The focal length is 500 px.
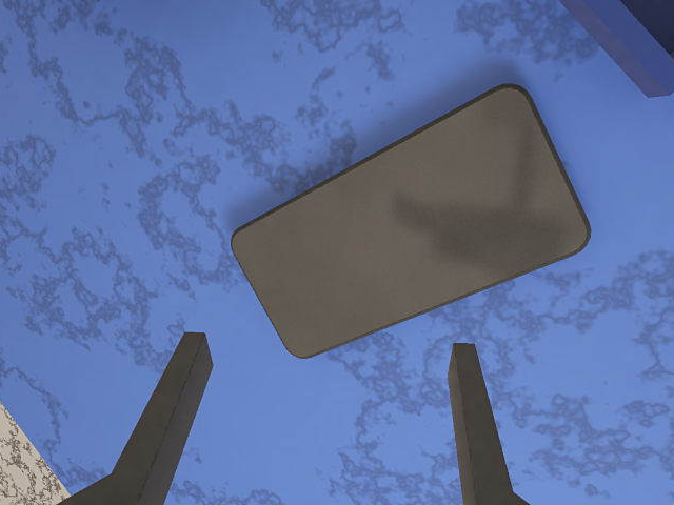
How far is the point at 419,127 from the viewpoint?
0.701ft

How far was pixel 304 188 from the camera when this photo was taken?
0.786ft

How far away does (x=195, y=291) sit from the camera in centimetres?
27.8

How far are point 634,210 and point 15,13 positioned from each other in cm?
31.7

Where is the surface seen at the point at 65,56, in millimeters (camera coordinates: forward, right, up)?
(266, -140, 102)

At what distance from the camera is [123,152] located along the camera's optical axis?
0.269 m

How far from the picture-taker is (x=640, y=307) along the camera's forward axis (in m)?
0.202

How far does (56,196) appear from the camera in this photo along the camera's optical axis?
29.3cm

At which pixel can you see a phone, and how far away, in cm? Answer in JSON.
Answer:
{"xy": [415, 226], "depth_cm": 21.7}

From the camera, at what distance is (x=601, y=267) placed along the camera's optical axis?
7.99 inches

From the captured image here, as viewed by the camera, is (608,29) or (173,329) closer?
(608,29)

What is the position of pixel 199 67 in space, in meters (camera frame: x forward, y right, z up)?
(0.242, -0.066, 0.089)

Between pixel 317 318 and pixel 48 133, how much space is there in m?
0.182

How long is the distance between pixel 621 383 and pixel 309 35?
0.679 feet

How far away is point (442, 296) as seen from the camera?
0.222 meters

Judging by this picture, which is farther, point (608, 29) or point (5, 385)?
point (5, 385)

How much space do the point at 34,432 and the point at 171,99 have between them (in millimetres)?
263

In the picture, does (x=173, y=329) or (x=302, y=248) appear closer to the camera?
(x=302, y=248)
